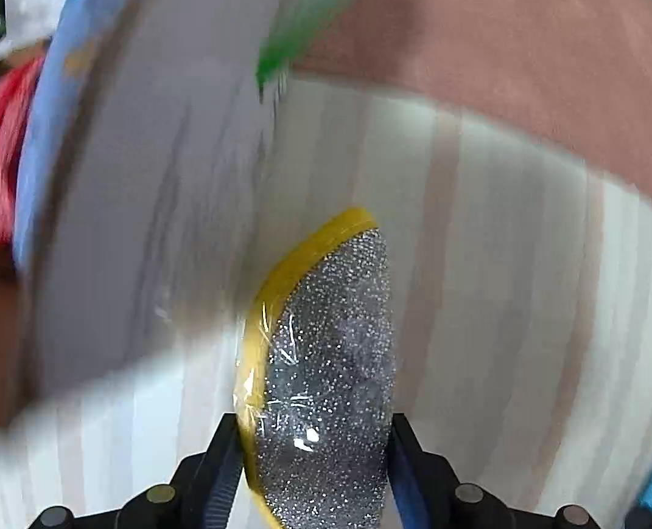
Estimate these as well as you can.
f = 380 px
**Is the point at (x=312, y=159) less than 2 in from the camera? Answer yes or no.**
no

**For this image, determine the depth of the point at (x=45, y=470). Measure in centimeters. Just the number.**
10.8

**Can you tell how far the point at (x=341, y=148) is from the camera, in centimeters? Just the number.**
11.6

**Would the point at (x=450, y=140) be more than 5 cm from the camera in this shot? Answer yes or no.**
yes

